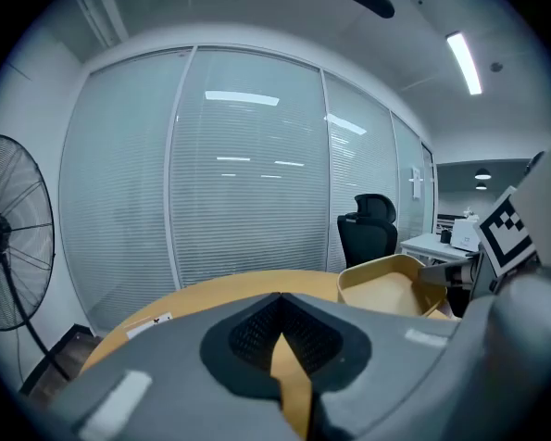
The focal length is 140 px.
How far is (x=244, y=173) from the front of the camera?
797 millimetres

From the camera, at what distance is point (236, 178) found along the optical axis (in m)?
0.788

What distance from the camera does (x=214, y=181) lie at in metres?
0.754

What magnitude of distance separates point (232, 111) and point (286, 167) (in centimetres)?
49.5

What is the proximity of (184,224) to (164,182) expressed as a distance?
0.886 ft

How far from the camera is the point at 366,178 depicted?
1.079 metres

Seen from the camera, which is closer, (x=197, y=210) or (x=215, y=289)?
(x=215, y=289)

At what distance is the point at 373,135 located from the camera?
3.570 ft

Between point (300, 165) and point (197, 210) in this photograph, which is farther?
point (300, 165)

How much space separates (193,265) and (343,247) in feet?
3.297

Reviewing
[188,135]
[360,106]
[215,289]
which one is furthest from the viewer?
[360,106]

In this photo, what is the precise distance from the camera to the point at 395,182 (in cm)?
124.4

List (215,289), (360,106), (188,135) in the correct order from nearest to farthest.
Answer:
(215,289), (188,135), (360,106)

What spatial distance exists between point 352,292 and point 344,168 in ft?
3.447

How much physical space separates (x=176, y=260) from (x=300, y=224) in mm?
816

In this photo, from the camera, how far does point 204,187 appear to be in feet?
2.431

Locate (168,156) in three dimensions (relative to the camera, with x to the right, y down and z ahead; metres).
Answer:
(-0.609, -0.370, 0.650)

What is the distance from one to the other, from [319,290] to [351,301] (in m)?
0.351

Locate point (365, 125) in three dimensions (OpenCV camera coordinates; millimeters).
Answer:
(841, -908, 1047)

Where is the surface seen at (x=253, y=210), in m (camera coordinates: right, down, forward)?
(-0.133, -0.058, 0.832)

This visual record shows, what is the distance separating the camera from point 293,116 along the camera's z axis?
2.770 feet

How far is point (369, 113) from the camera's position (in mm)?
1065

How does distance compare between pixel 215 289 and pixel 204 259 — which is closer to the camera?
pixel 215 289
